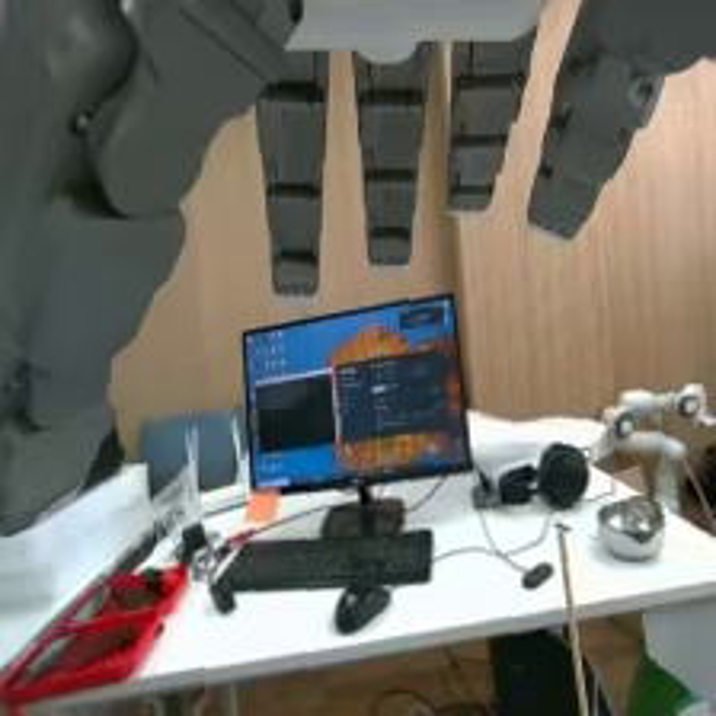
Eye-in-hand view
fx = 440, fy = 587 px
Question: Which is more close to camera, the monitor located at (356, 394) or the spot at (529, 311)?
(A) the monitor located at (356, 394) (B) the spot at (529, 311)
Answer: A

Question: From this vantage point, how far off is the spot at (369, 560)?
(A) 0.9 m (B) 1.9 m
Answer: A

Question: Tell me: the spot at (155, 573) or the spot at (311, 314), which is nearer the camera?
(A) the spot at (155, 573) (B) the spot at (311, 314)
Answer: A

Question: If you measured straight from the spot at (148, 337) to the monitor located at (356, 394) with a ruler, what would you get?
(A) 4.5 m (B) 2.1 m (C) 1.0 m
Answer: B

